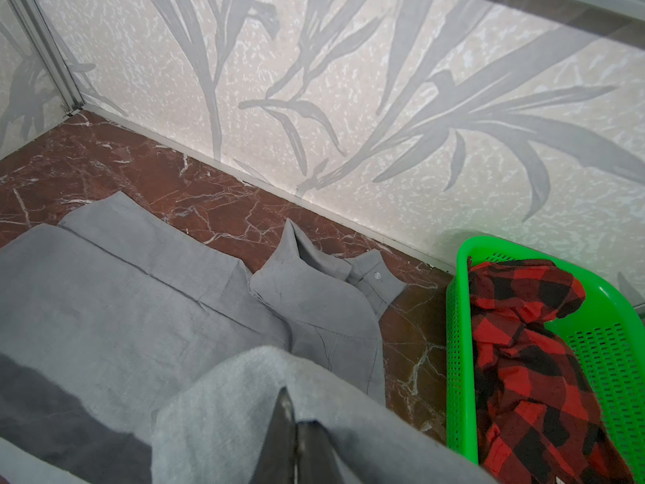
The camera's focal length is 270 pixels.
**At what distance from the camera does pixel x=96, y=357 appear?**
33.3 cm

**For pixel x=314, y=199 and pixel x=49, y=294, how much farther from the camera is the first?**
22.7 cm

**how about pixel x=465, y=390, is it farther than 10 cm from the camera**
yes

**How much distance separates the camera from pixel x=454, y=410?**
37.6 cm

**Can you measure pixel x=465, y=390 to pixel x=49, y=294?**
57.4 cm

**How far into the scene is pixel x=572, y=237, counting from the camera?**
46.7 cm

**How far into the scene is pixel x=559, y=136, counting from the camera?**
37.9 cm

